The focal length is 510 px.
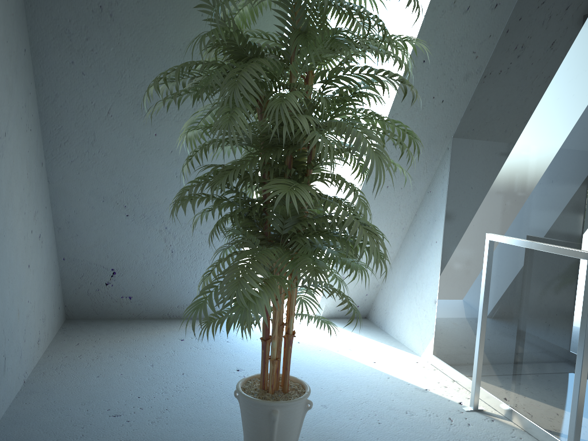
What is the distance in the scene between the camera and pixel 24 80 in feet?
7.21

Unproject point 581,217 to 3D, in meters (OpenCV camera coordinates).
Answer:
(1.15, -0.01, 2.04)

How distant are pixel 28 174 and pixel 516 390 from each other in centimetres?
246

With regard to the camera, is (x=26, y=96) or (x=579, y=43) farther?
(x=26, y=96)

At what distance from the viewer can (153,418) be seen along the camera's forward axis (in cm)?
217

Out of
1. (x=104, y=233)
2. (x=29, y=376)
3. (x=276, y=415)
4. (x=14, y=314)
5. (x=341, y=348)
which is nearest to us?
(x=276, y=415)

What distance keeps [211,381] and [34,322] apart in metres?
0.95

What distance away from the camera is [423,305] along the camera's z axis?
10.5 feet

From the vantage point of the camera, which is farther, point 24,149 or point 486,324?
point 486,324

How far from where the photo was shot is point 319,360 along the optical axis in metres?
3.01

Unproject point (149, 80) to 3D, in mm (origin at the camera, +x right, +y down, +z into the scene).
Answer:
(-696, -673, 2453)

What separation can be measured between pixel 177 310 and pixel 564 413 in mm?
2487

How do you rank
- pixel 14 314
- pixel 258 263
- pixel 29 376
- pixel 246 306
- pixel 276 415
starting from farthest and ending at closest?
pixel 29 376 → pixel 14 314 → pixel 276 415 → pixel 258 263 → pixel 246 306

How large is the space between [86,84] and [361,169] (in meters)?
1.37

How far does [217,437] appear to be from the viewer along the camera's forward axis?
205 centimetres

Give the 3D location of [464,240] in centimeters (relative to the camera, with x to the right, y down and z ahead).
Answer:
(94, 11, 281)

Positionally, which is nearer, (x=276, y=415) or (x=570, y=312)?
(x=276, y=415)

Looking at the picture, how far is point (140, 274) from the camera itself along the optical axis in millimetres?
3324

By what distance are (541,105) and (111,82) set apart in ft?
6.54

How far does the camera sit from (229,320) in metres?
1.85

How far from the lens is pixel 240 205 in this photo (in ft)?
5.65

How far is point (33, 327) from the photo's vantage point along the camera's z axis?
258 centimetres

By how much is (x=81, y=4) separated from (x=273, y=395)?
1801 mm
